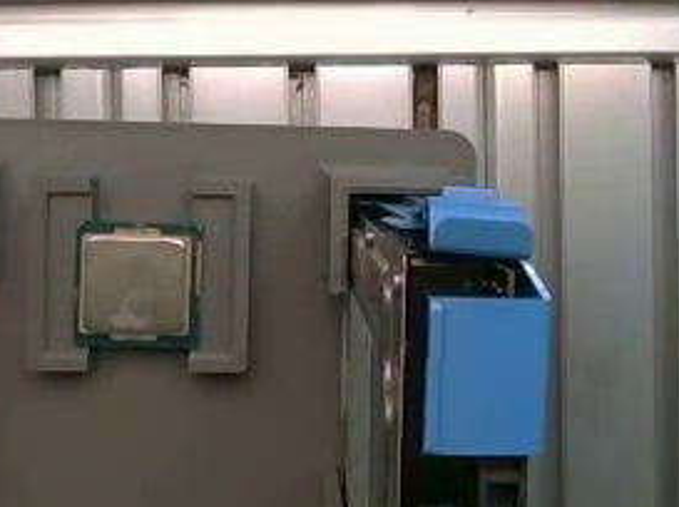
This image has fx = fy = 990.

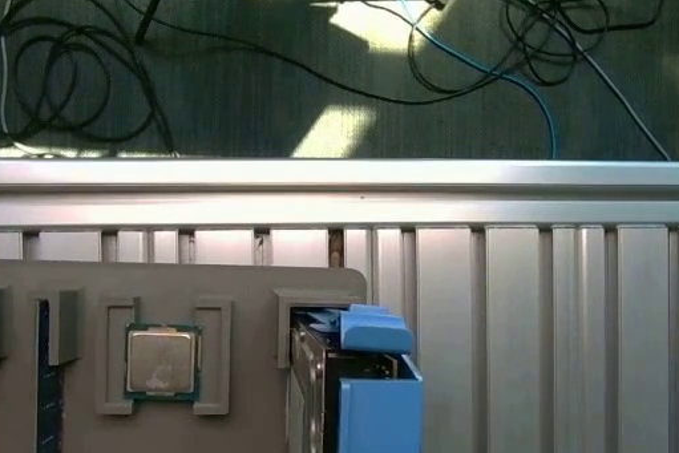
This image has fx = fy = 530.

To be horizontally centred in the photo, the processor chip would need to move right.
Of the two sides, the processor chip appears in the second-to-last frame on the left.
